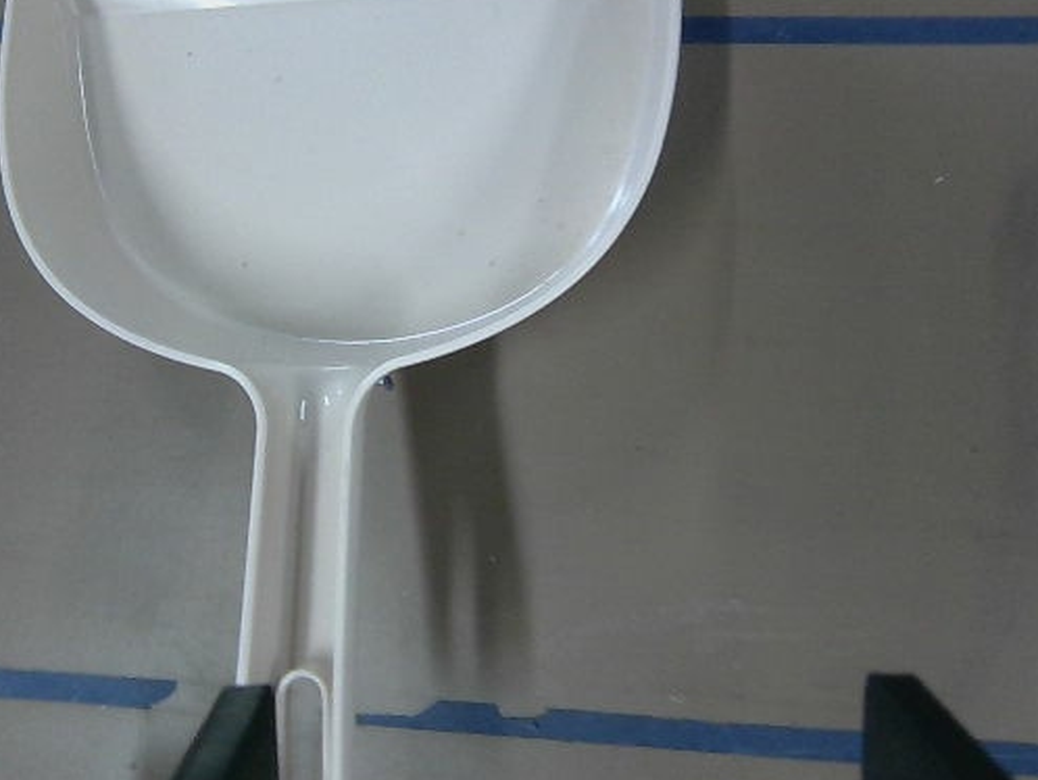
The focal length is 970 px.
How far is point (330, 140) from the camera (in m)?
0.33
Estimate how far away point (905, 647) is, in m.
0.29
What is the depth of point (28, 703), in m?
0.31
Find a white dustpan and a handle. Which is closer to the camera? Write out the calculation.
White dustpan: at (303, 163), depth ≈ 32.4 cm
Handle: at (299, 551), depth ≈ 25.8 cm
Depths: 25.8 < 32.4
Closer: handle
